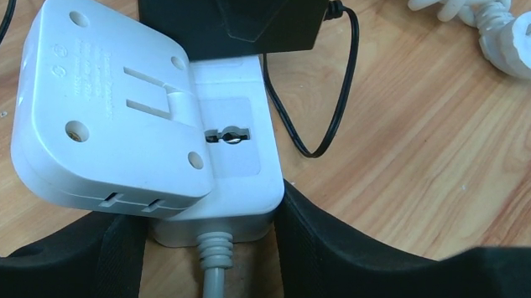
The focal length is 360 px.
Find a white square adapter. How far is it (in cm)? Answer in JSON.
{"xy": [144, 136], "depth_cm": 10.0}
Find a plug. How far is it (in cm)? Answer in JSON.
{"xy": [523, 40], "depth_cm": 17.9}
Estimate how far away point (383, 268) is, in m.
0.061
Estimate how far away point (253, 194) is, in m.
0.119
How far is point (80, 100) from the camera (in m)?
0.092
